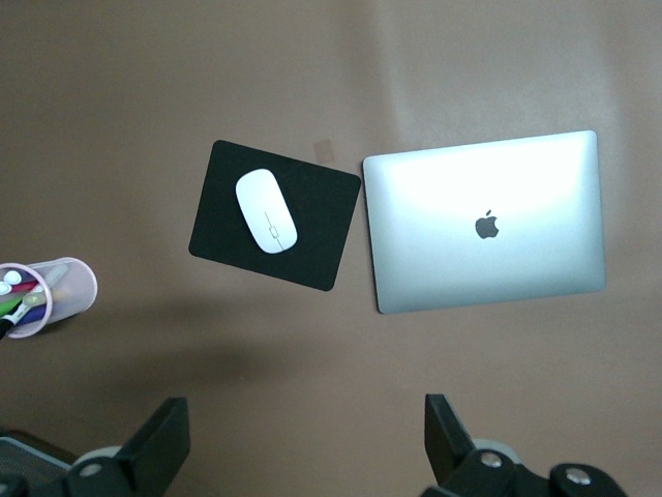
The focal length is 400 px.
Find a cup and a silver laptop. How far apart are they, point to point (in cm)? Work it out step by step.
Cup: at (67, 280), depth ≈ 52.4 cm
Silver laptop: at (481, 223), depth ≈ 52.4 cm
Offset across the image ≈ 54.9 cm
Depth offset = 52.4 - 52.4 = 0.0 cm
Straight-line distance = sqrt(offset across the image^2 + depth offset^2) = sqrt(54.9^2 + 0.0^2) = 54.9 cm
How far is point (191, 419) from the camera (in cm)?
57.4
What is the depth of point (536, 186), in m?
0.517
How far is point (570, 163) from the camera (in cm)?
51.3
